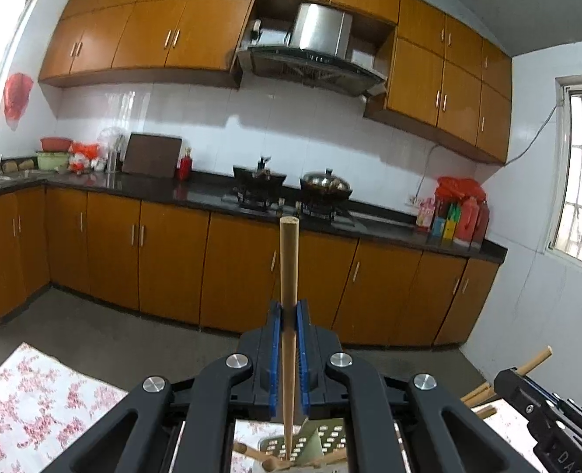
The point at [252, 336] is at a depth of 9.4 centimeters.
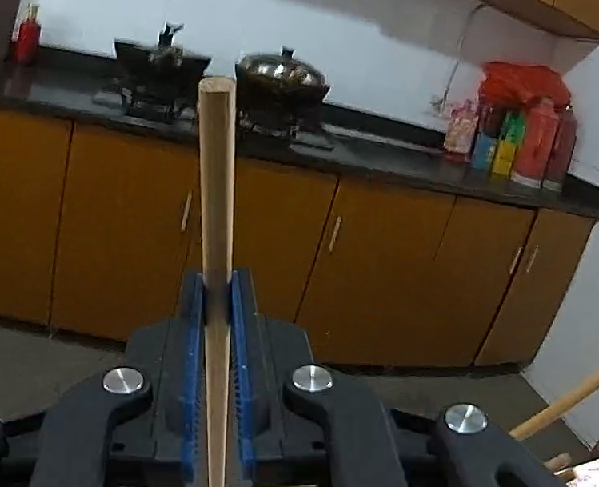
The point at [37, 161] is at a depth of 119.1 centimeters.
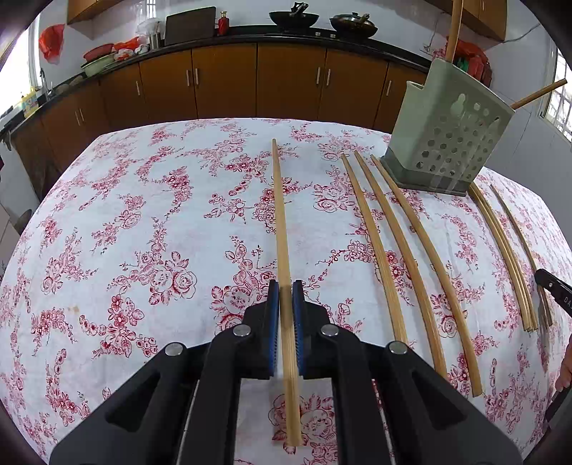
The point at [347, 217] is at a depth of 17.6 centimeters.
